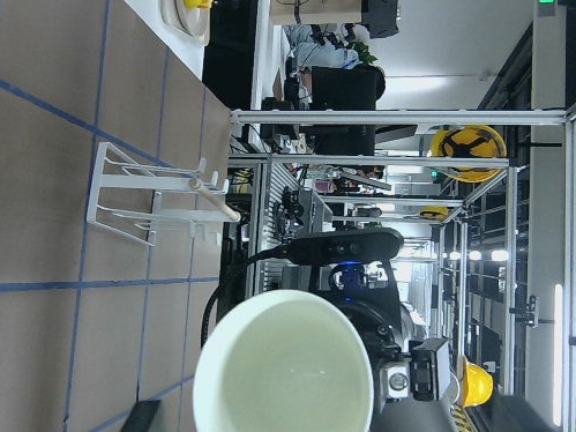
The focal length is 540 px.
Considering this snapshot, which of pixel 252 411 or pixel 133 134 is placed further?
pixel 133 134

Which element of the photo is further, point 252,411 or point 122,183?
point 122,183

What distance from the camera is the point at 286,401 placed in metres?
0.269

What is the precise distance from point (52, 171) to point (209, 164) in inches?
26.08

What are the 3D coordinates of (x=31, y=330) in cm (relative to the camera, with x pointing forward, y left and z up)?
(69.9, 33.5, -15.0)

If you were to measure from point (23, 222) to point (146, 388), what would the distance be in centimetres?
50.5

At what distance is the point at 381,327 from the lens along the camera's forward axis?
1.200 feet

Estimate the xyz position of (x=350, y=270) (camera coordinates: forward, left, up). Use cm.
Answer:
(41.2, -4.8, -4.2)

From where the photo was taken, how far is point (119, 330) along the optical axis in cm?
93.6

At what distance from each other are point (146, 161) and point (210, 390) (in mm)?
813

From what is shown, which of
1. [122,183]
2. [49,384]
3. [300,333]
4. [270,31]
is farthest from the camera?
[270,31]

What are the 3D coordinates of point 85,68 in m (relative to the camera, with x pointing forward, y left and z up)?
(0.794, 0.300, 0.219)

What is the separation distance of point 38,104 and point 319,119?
892 mm

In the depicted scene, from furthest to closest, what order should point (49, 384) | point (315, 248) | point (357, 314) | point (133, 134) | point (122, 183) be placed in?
point (133, 134) → point (122, 183) → point (49, 384) → point (315, 248) → point (357, 314)

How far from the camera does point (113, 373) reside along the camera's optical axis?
0.923 meters

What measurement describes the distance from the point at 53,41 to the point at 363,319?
58.9 centimetres

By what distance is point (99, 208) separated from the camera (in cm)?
85.2

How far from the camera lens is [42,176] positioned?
705 mm

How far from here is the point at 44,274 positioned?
0.721 m

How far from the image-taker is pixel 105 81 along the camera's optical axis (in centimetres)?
85.1

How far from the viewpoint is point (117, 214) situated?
2.965ft

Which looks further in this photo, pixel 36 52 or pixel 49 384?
pixel 49 384

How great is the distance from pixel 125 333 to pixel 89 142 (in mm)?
354
